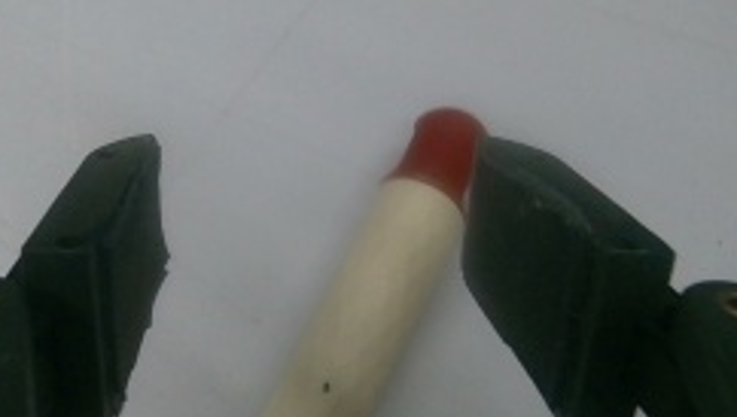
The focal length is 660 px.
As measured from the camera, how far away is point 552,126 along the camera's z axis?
21.0 centimetres

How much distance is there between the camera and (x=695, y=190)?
201 mm

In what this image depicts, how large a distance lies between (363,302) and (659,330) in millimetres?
85

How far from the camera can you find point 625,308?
0.079m

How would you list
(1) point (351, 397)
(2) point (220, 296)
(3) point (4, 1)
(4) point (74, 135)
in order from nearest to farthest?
(1) point (351, 397)
(2) point (220, 296)
(4) point (74, 135)
(3) point (4, 1)

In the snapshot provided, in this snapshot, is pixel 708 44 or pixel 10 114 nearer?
pixel 10 114

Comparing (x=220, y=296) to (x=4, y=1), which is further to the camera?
(x=4, y=1)

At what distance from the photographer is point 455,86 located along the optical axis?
21.5 centimetres

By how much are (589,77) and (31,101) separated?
0.586 feet

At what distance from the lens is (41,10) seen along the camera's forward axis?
0.715 feet

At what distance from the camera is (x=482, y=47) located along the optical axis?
226 millimetres

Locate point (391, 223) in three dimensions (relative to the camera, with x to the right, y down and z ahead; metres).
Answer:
(0.005, 0.004, 0.166)

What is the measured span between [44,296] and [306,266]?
0.110m

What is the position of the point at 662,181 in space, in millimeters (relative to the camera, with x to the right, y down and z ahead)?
(82, -8, 202)

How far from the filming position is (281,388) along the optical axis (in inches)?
5.87

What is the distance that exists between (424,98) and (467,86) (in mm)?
15

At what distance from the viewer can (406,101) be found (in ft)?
0.691

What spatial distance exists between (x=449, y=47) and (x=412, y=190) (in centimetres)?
7.6

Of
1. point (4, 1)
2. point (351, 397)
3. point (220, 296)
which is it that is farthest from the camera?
point (4, 1)

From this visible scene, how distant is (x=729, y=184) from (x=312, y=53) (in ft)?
0.419

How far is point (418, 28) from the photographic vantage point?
228 mm

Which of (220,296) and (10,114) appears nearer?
(220,296)

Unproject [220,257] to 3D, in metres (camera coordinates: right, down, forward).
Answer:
(-0.040, 0.013, 0.175)
